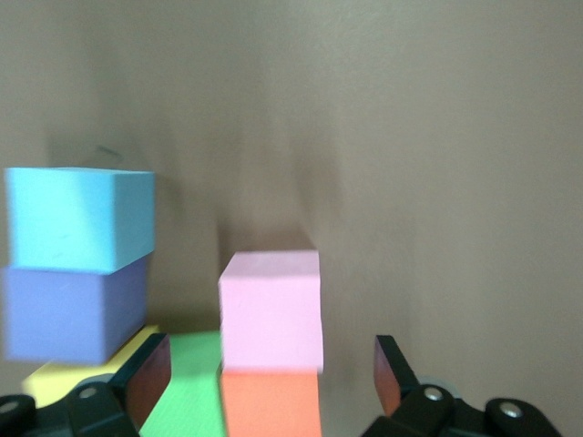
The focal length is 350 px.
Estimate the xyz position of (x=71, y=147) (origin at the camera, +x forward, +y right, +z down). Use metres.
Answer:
(0.256, -0.163, -0.055)

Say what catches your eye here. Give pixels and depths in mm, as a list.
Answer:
- blue cube (81, 219): 197 mm

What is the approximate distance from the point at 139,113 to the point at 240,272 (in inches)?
5.40

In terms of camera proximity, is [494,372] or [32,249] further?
[494,372]

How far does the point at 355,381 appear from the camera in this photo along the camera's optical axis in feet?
0.910

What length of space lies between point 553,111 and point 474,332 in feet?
0.555

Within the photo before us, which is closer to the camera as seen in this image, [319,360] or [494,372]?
[319,360]

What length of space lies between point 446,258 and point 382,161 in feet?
0.284

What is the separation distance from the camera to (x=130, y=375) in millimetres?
116

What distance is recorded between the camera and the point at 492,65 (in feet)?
0.786

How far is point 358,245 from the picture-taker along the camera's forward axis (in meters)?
0.261

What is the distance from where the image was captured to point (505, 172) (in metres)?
0.250

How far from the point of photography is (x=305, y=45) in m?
0.241

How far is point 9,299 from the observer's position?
0.678 ft

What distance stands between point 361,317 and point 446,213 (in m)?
0.100

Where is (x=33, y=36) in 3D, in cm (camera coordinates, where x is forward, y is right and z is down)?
(24.5, -18.2, -13.0)

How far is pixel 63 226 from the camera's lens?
0.197m

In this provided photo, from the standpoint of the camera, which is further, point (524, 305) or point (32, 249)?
point (524, 305)
